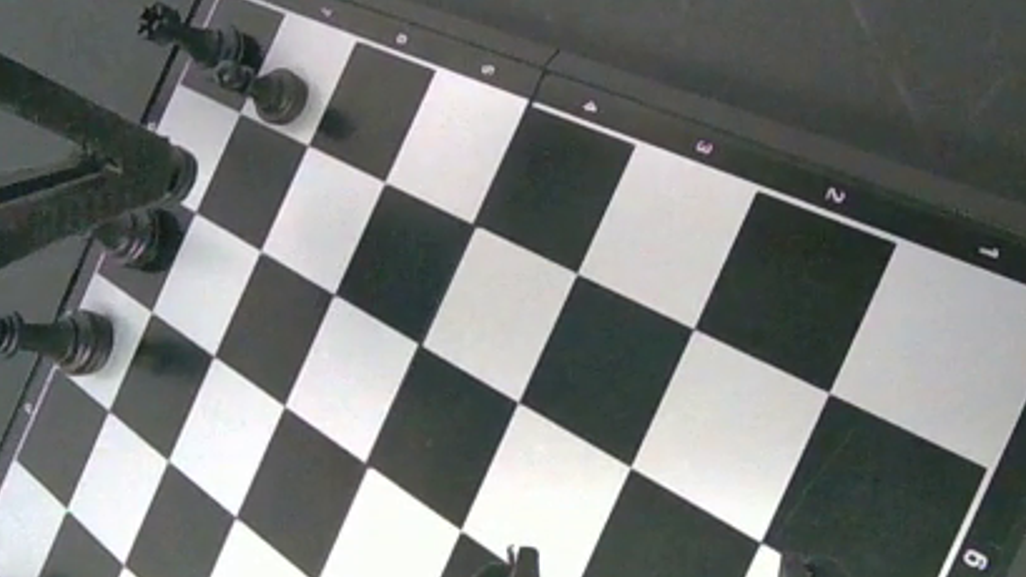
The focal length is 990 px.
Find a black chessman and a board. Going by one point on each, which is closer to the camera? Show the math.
Black chessman: pixel (229, 53), depth ≈ 28.1 cm
Board: pixel (565, 307), depth ≈ 21.8 cm
Comparison: 21.8 < 28.1
Closer to the camera: board
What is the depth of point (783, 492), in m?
0.187
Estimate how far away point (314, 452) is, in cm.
24.3
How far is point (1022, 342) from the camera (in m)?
0.173
